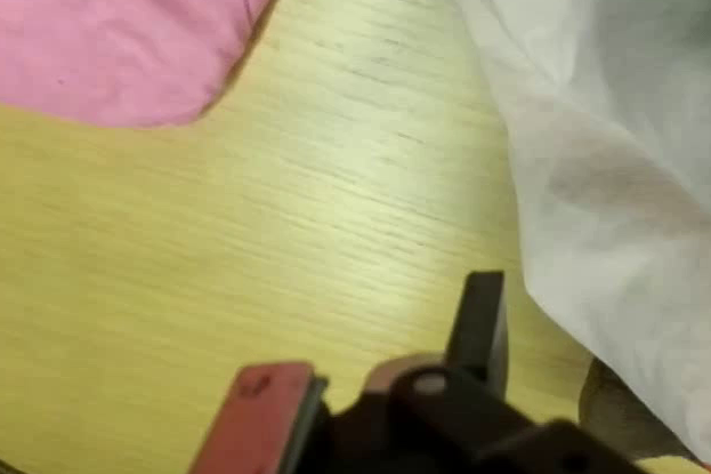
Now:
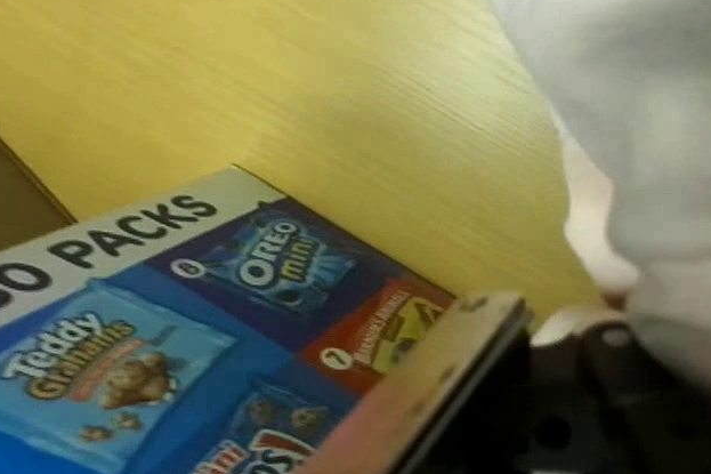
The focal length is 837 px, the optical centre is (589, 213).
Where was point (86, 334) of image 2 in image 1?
out of view
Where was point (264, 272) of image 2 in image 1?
out of view
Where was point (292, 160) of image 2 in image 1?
hidden
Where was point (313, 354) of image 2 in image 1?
out of view
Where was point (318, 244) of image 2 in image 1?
out of view
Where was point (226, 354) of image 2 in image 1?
out of view
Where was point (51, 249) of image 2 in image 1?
out of view
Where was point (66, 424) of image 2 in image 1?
out of view
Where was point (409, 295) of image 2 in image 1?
out of view
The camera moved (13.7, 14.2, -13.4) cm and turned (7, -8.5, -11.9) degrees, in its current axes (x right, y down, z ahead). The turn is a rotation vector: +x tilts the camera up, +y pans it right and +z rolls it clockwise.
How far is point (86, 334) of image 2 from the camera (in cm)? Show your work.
In image 1: out of view, so can't triangulate
Estimated depth: about 31.6 cm
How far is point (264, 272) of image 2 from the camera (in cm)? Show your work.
In image 1: out of view, so can't triangulate
Estimated depth: about 39.5 cm
